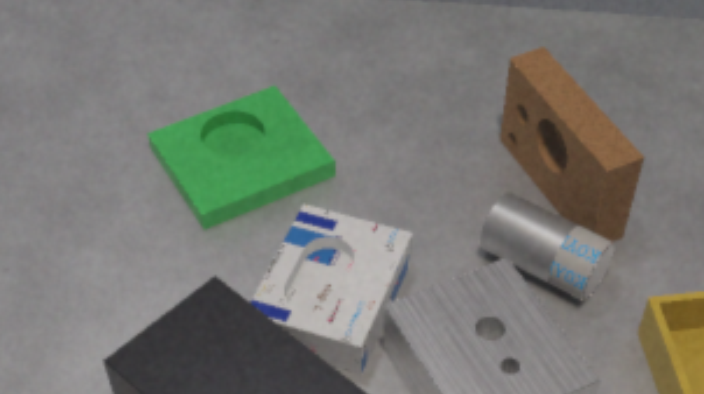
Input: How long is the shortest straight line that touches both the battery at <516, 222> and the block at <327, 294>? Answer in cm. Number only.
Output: 3.5
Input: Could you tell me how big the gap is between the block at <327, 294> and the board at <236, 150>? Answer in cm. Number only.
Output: 2.9
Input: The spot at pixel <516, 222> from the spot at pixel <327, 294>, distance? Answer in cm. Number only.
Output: 10.3
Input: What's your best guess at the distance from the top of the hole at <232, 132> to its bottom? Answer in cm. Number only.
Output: 1.0
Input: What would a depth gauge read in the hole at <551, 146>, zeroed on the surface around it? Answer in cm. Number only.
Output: 1.2
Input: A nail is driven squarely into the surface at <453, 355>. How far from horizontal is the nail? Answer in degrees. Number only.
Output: 90
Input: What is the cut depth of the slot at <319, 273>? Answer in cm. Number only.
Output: 0.9
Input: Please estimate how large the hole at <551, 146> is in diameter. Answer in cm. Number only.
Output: 3.0
